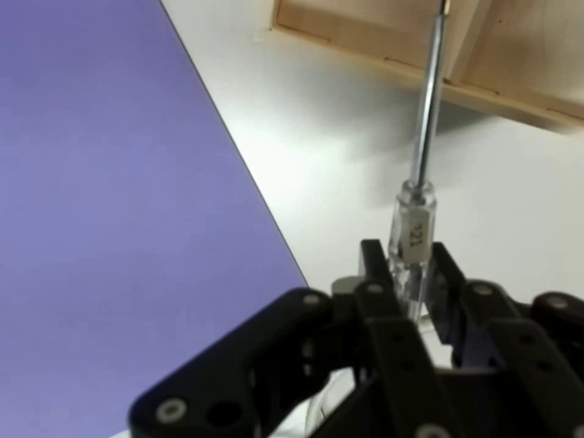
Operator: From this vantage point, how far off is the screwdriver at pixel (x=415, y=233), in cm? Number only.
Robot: 15.4
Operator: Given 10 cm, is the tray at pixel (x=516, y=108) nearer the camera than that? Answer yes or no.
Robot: No
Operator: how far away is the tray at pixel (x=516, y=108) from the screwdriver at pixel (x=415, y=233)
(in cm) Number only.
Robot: 10.2
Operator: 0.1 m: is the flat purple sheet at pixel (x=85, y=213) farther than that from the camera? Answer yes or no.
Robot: Yes
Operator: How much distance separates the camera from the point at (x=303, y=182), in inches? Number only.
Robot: 9.7
